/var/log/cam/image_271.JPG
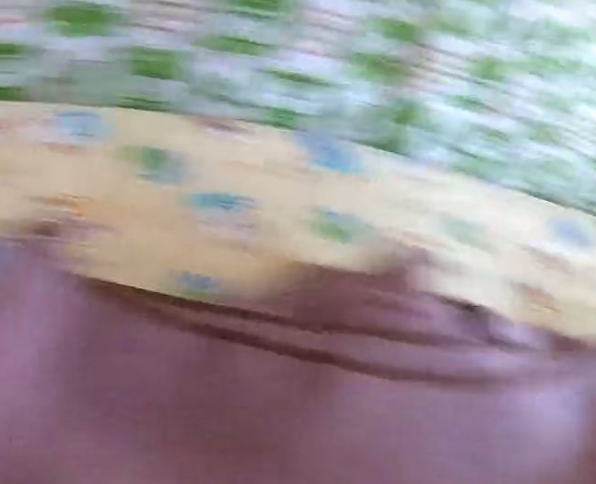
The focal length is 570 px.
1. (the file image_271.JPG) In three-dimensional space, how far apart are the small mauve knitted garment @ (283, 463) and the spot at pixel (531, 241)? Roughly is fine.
Approx. 29 centimeters
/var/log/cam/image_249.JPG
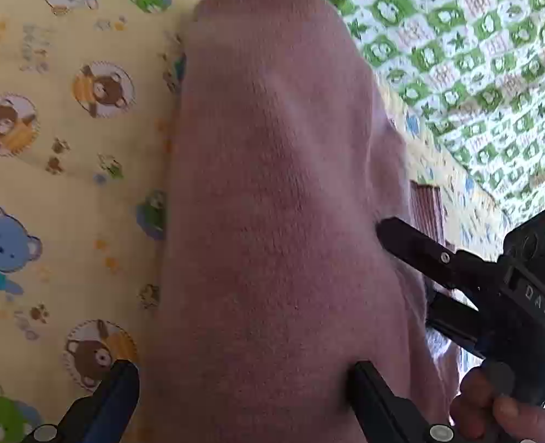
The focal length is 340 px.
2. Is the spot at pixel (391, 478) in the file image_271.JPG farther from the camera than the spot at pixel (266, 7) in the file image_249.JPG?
Yes
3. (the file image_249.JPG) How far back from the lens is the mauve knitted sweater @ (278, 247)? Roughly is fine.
Approx. 11 centimeters
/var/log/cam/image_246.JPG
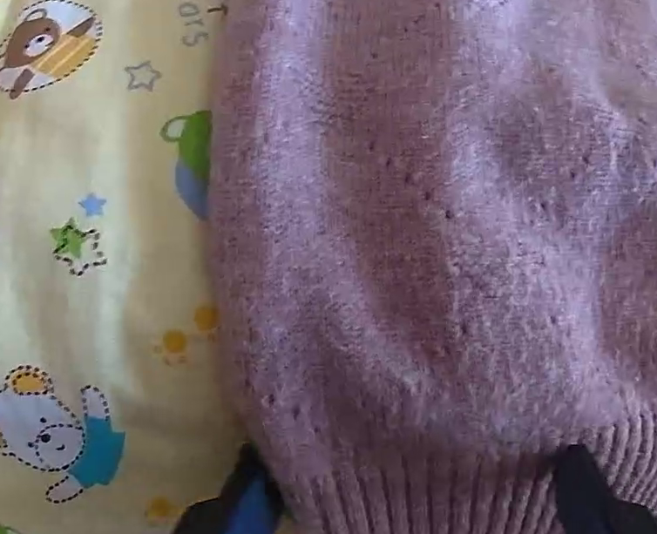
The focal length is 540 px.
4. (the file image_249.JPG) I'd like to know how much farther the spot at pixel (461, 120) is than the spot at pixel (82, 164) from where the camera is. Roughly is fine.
Approx. 28 centimeters
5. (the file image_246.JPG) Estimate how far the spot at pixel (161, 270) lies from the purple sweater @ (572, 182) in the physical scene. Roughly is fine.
Approx. 9 centimeters
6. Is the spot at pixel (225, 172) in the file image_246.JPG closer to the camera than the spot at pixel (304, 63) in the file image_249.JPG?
Yes
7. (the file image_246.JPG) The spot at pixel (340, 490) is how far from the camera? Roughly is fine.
Approx. 10 centimeters
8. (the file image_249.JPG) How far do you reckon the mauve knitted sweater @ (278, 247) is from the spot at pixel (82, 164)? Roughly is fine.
Approx. 9 centimeters
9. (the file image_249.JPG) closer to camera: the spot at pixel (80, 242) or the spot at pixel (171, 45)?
The spot at pixel (80, 242)
